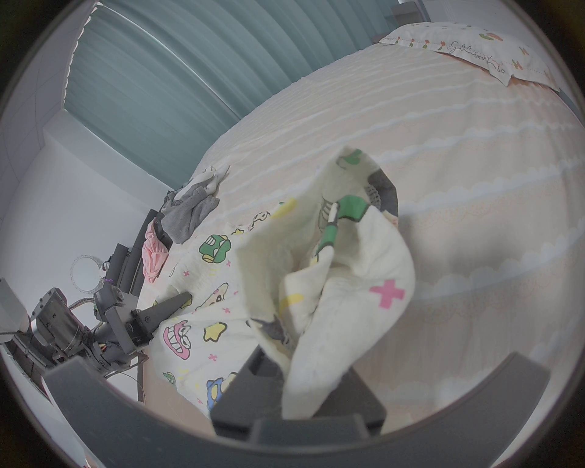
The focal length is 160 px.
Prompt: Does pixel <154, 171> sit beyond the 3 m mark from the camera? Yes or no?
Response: no

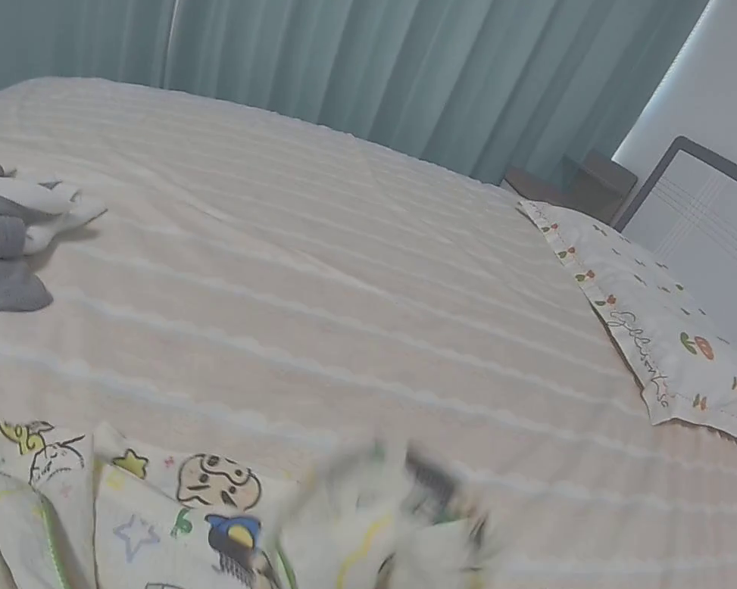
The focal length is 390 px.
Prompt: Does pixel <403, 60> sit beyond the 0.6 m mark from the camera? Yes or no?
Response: yes

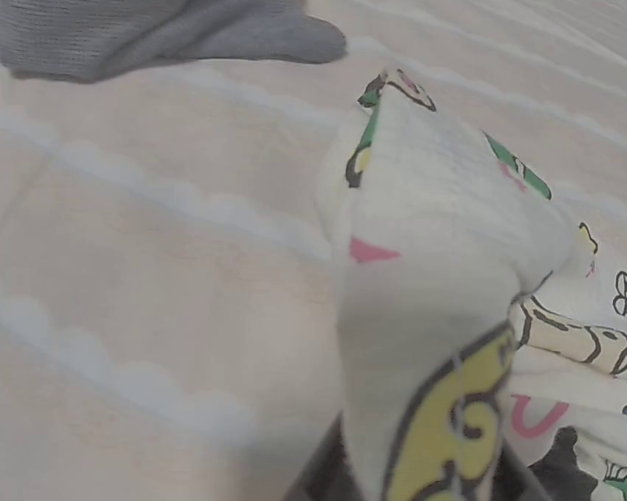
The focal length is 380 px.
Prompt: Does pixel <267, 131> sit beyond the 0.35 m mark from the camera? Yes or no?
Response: no

